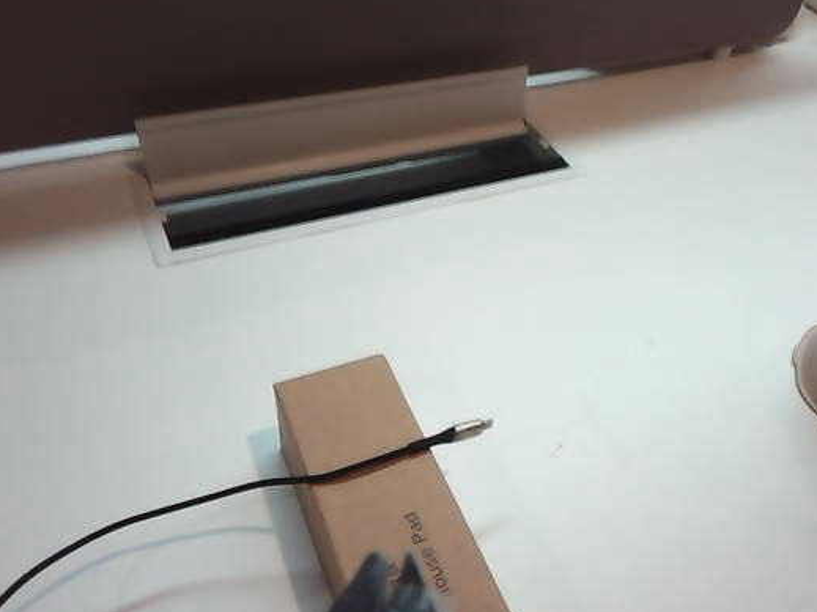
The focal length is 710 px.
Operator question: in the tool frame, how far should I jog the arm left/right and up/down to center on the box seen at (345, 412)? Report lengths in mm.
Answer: left by 57; down by 167
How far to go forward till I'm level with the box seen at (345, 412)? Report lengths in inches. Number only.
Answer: 9.7
